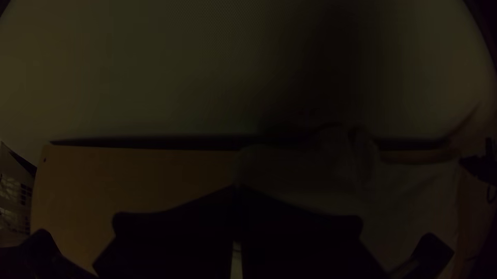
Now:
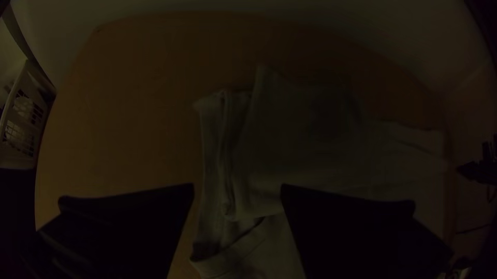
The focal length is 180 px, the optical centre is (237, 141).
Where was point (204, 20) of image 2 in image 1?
[170, 183]
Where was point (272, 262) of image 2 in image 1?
out of view
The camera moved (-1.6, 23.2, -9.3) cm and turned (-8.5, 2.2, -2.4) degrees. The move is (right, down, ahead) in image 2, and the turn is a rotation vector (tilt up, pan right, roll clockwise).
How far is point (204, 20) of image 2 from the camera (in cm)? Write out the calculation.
In image 1: (170, 183)
Lens distortion: too large to triangulate
Depth by eye ≈ 26.3 cm
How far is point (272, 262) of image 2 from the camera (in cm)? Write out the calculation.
In image 1: out of view, so can't triangulate
Depth by eye ≈ 15.1 cm
